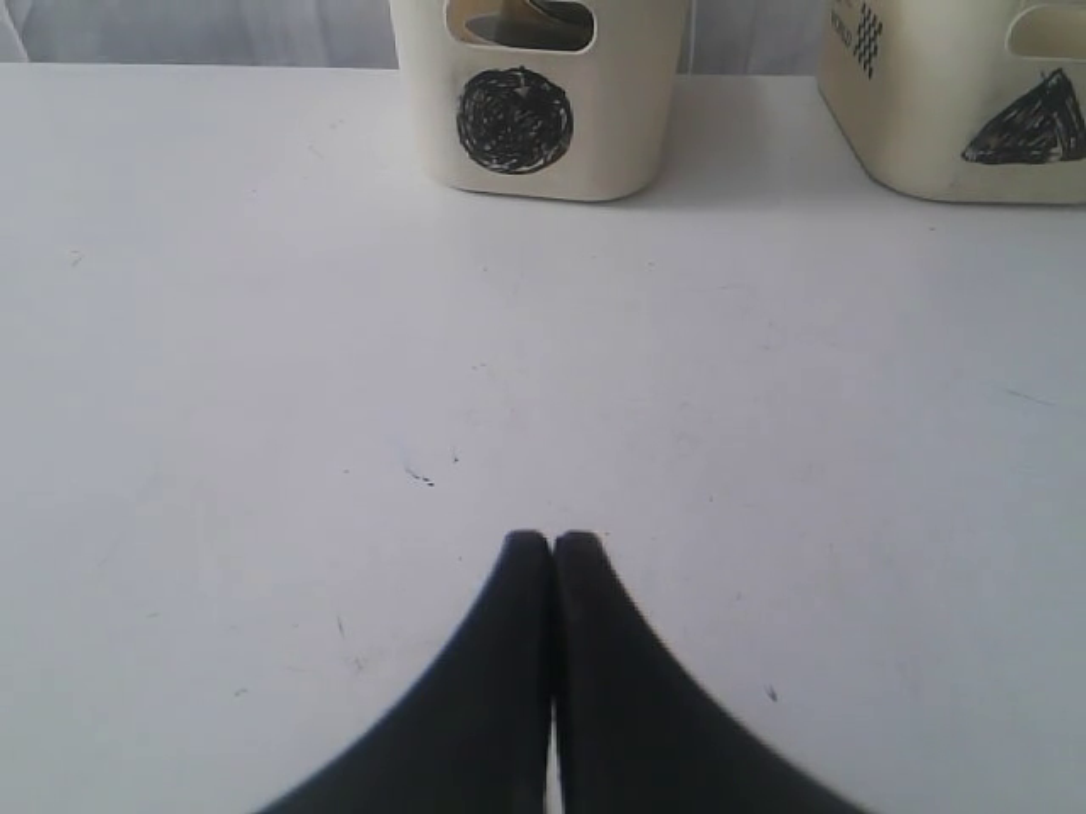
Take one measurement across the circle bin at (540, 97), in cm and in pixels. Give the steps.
True size ≈ 14.7 cm
Edges: (411, 100), (669, 100)
Apparent size = 669 - 411 = 258 px
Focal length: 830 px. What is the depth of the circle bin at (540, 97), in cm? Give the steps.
Distance from the camera = focal length · true size / apparent size = 830 · 14.7 / 258 = 47.3 cm
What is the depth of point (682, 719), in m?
0.07
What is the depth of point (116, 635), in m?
0.27
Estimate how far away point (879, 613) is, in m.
0.28
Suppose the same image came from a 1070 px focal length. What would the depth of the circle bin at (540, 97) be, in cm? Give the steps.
Distance from the camera = focal length · true size / apparent size = 1070 · 14.7 / 258 = 61.0 cm
